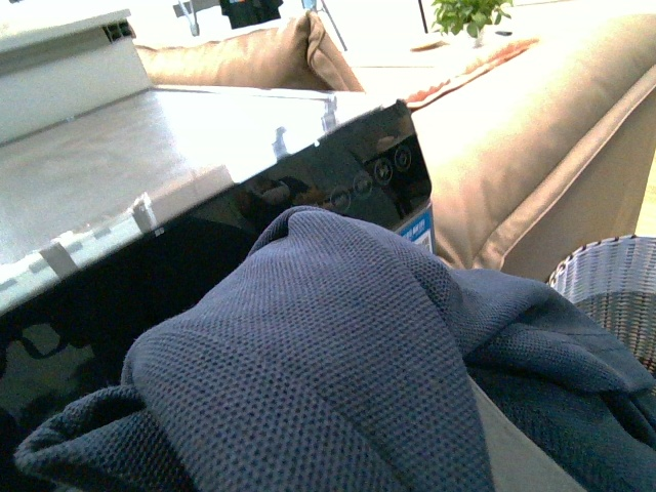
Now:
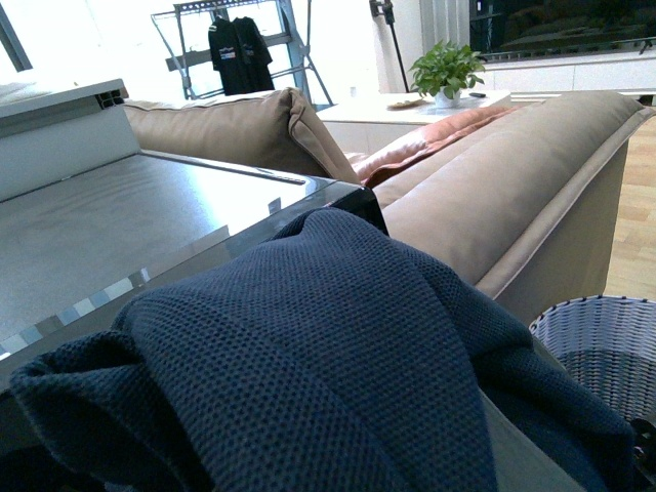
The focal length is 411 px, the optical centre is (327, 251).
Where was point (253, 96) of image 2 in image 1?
[269, 26]
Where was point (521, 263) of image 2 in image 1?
[555, 196]
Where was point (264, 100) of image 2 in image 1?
[281, 29]
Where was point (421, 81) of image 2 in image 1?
[443, 18]
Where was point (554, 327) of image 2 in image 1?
[582, 268]
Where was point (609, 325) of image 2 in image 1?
[644, 264]
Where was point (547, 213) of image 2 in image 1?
[585, 144]
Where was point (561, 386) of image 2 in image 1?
on the gripper
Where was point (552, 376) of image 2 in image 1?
on the gripper
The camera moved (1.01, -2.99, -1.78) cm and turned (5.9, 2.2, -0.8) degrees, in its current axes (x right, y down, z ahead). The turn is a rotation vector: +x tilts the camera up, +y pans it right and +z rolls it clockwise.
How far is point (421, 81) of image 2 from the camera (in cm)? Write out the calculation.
In image 1: (443, 18)
Lens distortion: small
Corrected for the turn = (443, 18) rotated by (-5.9, -2.2, 0.8) degrees = (424, 74)
Parallax in y = 74 - 81 = -7 px, too small to triangulate
Estimated depth ≈ 182.8 cm
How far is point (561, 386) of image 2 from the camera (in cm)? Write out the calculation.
In image 1: it moves with the camera, so can't triangulate
Estimated depth ≈ 9.1 cm
